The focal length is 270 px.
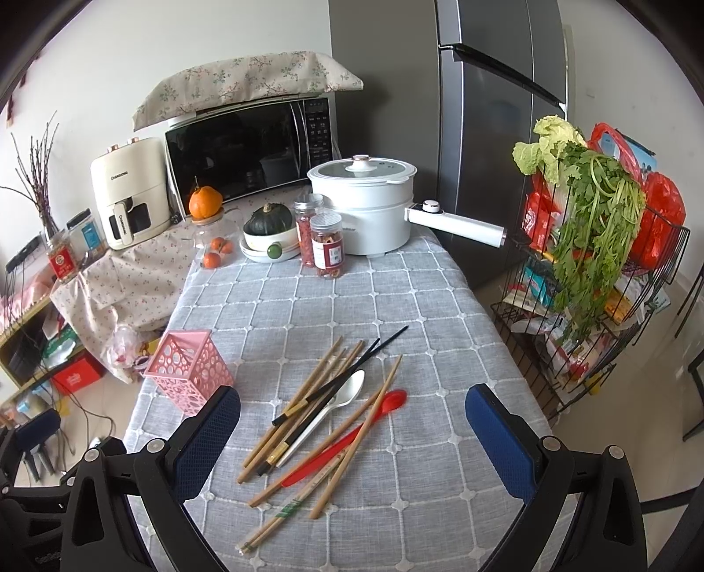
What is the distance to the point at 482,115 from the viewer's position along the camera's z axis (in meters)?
0.497

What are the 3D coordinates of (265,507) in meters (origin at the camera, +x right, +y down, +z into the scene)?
(-0.095, 0.212, 0.222)

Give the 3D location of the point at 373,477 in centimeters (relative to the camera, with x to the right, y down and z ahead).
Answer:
(2.1, 18.0, 25.2)

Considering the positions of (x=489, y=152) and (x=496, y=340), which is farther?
(x=489, y=152)

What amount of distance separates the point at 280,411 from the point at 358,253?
14.29 inches

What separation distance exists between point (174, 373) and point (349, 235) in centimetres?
40.4

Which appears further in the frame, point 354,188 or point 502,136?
point 502,136

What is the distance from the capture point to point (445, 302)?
0.457m

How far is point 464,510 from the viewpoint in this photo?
0.204 metres

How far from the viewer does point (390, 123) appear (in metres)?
0.675

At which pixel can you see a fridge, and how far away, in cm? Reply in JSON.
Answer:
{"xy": [484, 110], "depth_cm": 49.2}

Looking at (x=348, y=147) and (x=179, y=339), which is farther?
(x=348, y=147)

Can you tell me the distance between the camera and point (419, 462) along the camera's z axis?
25.9 cm

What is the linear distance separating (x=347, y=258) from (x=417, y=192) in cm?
33.9

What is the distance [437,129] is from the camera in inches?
21.82

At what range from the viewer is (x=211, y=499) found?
0.727ft

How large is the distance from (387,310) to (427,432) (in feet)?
0.726

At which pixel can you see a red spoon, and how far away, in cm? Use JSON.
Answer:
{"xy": [352, 436], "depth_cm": 28.8}

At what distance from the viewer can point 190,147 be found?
480mm
